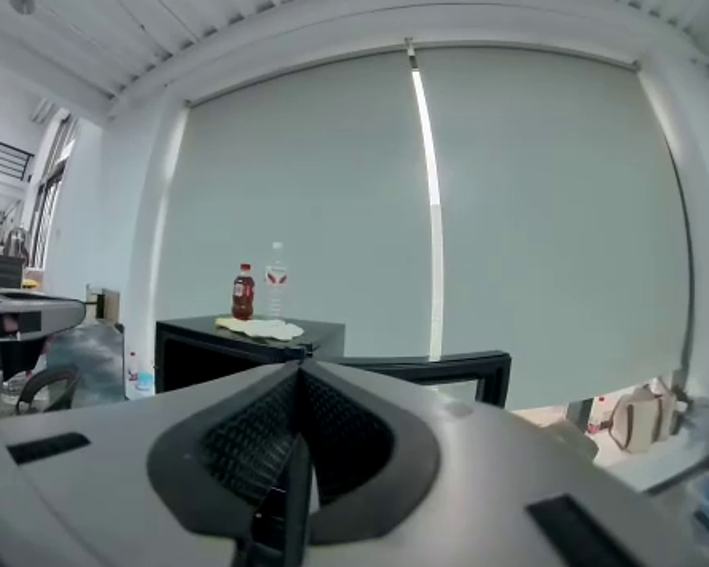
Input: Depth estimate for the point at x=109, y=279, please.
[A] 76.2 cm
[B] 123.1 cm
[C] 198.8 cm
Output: [B]
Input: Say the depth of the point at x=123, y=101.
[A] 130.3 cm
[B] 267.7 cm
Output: [A]
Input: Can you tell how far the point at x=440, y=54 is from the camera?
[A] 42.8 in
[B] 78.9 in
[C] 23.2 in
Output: [A]
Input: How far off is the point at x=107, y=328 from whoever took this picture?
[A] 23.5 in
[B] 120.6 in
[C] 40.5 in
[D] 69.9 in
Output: [C]
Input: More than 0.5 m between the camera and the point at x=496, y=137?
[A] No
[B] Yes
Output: [B]
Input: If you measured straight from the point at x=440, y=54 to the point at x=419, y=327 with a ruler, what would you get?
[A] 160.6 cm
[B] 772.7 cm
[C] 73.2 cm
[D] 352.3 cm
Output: [A]
